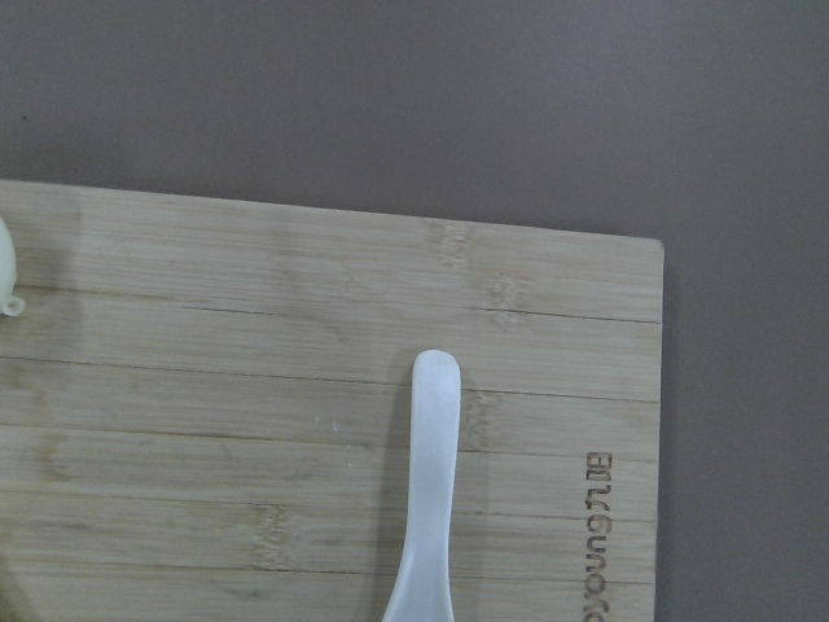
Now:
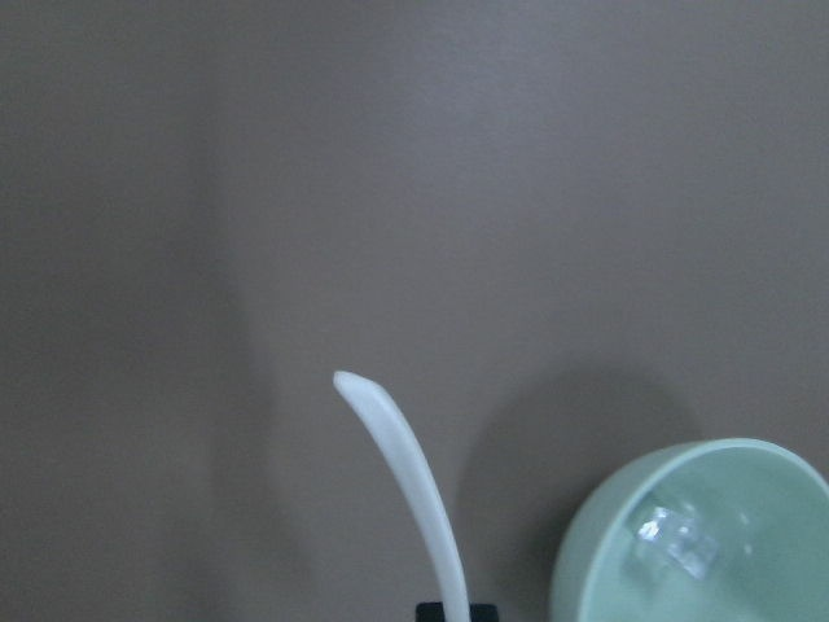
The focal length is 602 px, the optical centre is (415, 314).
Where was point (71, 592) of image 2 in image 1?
out of view
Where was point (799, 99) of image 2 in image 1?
out of view
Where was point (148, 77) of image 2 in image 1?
out of view
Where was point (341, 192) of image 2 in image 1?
out of view
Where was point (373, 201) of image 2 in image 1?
out of view
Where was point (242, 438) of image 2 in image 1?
out of view
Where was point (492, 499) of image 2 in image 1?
out of view
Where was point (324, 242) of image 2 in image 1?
out of view
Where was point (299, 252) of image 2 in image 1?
out of view
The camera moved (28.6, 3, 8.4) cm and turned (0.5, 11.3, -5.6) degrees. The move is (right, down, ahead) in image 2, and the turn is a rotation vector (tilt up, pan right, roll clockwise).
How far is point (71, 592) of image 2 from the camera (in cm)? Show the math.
In image 1: out of view, so can't triangulate
Estimated depth ≈ 20.3 cm
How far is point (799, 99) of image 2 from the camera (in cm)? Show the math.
In image 1: out of view, so can't triangulate
Estimated depth ≈ 33.2 cm
